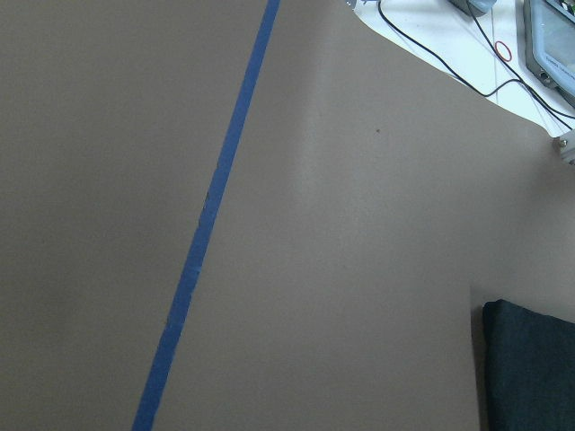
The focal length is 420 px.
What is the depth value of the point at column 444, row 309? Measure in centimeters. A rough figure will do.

About 33 centimeters.

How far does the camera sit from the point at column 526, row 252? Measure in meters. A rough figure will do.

Close to 0.40 meters.

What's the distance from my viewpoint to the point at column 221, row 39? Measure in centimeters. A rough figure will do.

The depth is 32 centimeters.

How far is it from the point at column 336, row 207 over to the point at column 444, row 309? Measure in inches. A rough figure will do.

About 5 inches.

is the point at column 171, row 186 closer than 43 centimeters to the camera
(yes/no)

Yes.

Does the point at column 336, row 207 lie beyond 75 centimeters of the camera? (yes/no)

No.

